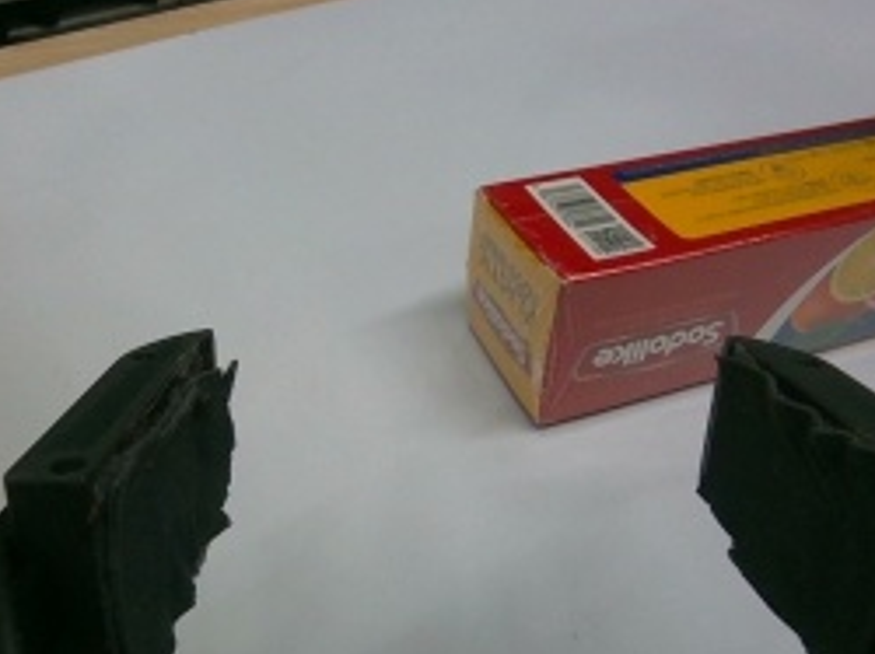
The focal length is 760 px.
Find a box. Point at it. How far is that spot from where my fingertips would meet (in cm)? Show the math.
Where the fingertips would meet: at (460, 411), depth ≈ 11.4 cm
Box: at (824, 236), depth ≈ 20.8 cm
Forward = object depth - fingertip depth = 20.8 - 11.4 = 9.4 cm
Right of the fingertips ≈ 10.8 cm
Down from the fingertips ≈ -4.2 cm
Straight-line distance = sqrt(forward^2 + right^2 + down^2) = sqrt(9.4^2 + 10.8^2 + (-4.2)^2) = 14.9 cm
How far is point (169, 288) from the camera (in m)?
0.270
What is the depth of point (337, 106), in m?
0.372
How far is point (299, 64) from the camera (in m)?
0.407
